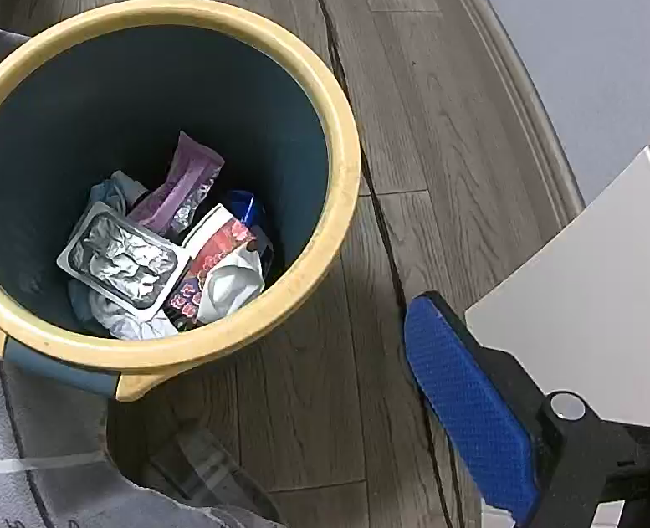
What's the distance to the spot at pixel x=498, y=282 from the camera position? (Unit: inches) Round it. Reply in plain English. Along the camera's viewing axis, the spot at pixel x=498, y=282 is 22 inches out.
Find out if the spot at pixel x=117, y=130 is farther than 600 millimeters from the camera no
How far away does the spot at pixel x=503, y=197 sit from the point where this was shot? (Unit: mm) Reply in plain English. Along the camera's viewing axis, the spot at pixel x=503, y=197 is 607 millimeters out.
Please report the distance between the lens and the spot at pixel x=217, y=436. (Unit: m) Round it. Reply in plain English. The spot at pixel x=217, y=436 sits 0.47 meters from the camera.
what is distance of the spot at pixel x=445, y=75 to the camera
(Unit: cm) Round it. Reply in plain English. The depth of the spot at pixel x=445, y=75 is 67 centimeters.
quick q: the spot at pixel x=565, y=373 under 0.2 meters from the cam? no
